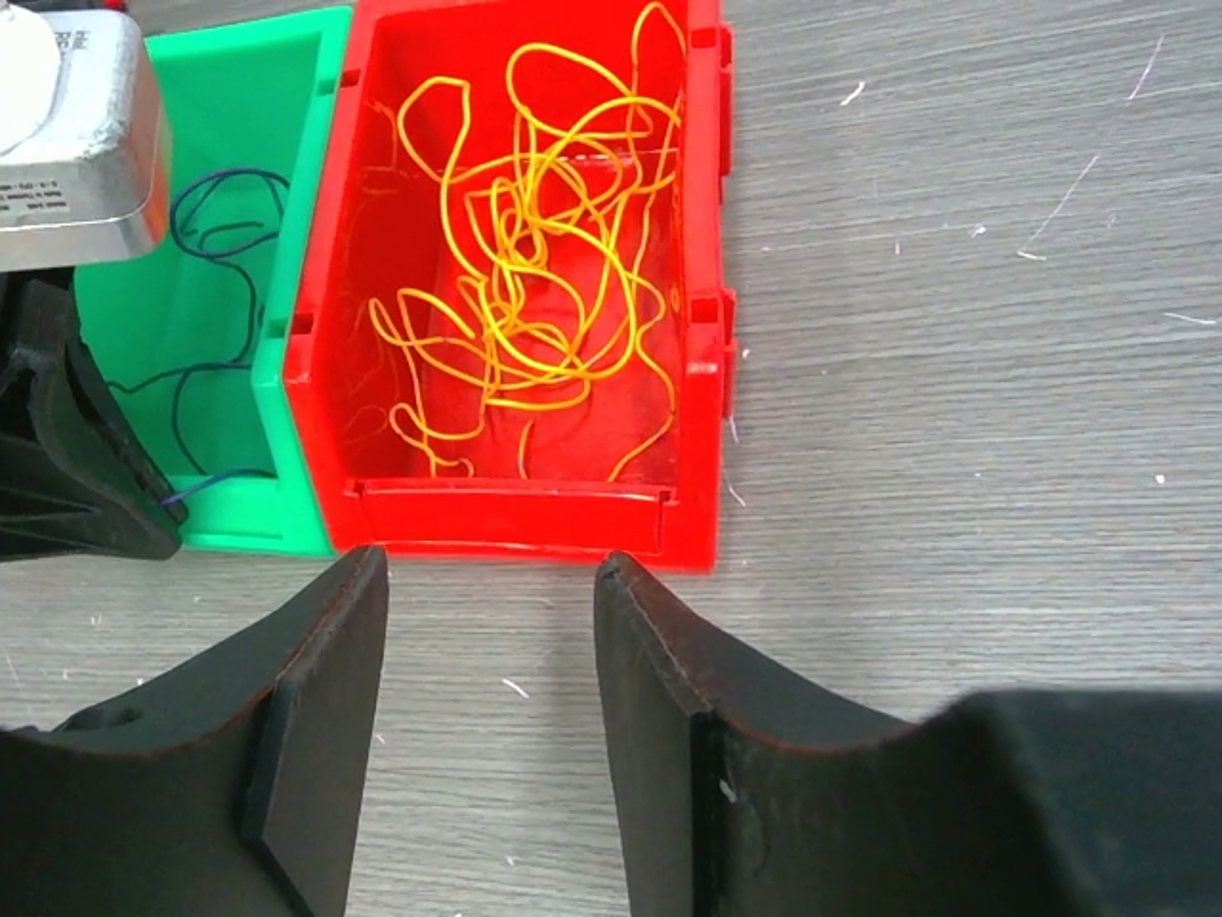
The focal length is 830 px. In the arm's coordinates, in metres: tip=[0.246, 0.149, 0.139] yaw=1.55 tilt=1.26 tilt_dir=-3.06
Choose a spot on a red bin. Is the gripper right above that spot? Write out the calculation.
Red bin: at (531, 488)
Going straight down, the gripper lands at: (606, 664)
Gap right in the picture ≈ -0.011 m
Gap up in the picture ≈ 0.043 m
Picture right, in the arm's axes = (cos(yaw), sin(yaw)) = (cos(1.55), sin(1.55)) = (0.021, 1.000)
Picture up, in the arm's axes = (-sin(yaw), cos(yaw)) = (-1.000, 0.021)
Move = gap right × picture right + gap up × picture up = -0.011 × (0.021, 1.000) + 0.043 × (-1.000, 0.021) = (-0.043, -0.010) m
New position = tip + move = (0.246, 0.149) + (-0.043, -0.010) = (0.203, 0.139) m
Length of the move = √((-0.043)² + (-0.010)²) = 0.044 m
Lined up (within 0.02 m)? 0.044 ≥ 0.02, so no
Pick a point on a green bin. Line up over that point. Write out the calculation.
Green bin: at (251, 75)
Going straight down, the gripper lands at: (606, 664)
Gap right in the picture ≈ -0.106 m
Gap up in the picture ≈ 0.200 m
Picture right, in the arm's axes = (cos(yaw), sin(yaw)) = (cos(1.55), sin(1.55)) = (0.021, 1.000)
Picture up, in the arm's axes = (-sin(yaw), cos(yaw)) = (-1.000, 0.021)
Move = gap right × picture right + gap up × picture up = -0.106 × (0.021, 1.000) + 0.200 × (-1.000, 0.021) = (-0.202, -0.102) m
New position = tip + move = (0.246, 0.149) + (-0.202, -0.102) = (0.044, 0.047) m
Length of the move = √((-0.202)² + (-0.102)²) = 0.226 m
Already lined up (within 0.02 m)? 0.226 ≥ 0.02, so no
